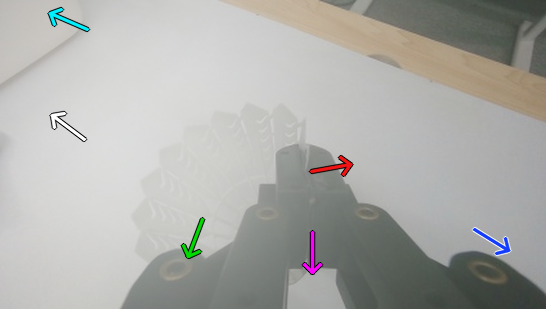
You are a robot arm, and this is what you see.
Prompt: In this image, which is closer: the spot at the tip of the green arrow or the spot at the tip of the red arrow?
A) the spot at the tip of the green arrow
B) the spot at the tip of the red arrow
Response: A

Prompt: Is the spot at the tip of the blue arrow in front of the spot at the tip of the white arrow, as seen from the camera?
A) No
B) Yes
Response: B

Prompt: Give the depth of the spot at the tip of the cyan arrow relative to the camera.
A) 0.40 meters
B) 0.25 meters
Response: B

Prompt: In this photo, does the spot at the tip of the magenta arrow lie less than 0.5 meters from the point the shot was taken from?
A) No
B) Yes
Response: B

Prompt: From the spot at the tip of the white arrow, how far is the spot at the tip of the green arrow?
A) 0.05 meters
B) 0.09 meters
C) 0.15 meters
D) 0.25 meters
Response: D

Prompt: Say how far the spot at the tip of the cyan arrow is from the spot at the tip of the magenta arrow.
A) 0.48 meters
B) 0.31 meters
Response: B

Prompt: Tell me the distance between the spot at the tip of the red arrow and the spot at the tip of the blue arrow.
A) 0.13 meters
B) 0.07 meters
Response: A

